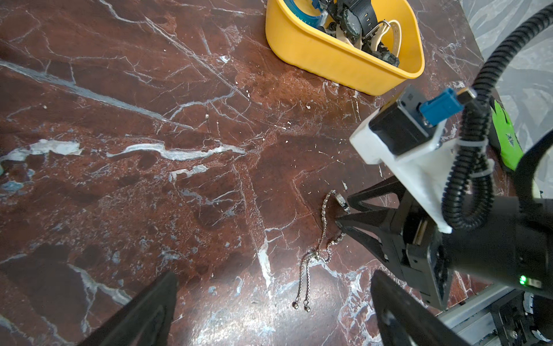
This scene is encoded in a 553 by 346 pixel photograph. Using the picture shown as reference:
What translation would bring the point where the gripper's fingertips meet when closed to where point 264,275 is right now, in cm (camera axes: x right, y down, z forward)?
(-1.1, 4.8, 10.2)

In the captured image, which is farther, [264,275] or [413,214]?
[264,275]

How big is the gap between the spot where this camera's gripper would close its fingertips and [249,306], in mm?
116

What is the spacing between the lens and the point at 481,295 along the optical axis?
12.05 inches

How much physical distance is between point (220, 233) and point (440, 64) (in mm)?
588

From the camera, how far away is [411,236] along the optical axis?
152 millimetres

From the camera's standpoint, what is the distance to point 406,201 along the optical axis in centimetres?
16.2

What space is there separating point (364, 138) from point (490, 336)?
392 mm

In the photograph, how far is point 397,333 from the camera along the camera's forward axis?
79 millimetres

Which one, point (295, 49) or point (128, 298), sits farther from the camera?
point (295, 49)

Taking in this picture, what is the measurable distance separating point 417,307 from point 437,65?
0.563m

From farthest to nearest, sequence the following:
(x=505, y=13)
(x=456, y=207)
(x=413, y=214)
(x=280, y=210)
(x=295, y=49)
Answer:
1. (x=505, y=13)
2. (x=295, y=49)
3. (x=280, y=210)
4. (x=413, y=214)
5. (x=456, y=207)

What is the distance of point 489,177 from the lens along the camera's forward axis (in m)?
0.122

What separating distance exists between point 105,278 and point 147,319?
11.9 centimetres

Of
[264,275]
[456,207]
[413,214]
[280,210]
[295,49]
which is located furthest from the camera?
[295,49]

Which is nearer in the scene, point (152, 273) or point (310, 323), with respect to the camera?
point (152, 273)

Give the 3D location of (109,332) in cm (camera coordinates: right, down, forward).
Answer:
(-5.3, 4.8, 6.1)

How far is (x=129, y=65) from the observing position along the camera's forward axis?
7.87 inches

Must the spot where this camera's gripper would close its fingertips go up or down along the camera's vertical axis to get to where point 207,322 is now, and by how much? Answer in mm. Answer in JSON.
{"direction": "down", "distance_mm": 73}

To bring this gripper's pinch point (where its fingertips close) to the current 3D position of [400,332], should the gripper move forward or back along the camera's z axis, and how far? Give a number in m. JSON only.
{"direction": "back", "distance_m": 0.017}

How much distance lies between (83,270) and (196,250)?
0.082 meters

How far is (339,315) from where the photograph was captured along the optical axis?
215mm

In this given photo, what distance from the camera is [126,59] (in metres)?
0.200

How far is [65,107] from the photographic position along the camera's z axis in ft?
0.562

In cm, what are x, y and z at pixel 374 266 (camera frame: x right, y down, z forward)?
(12.6, 11.3, 24.7)

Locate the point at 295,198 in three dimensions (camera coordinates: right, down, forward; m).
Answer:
(0.024, 0.030, 0.231)

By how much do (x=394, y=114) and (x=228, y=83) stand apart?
18.8 centimetres
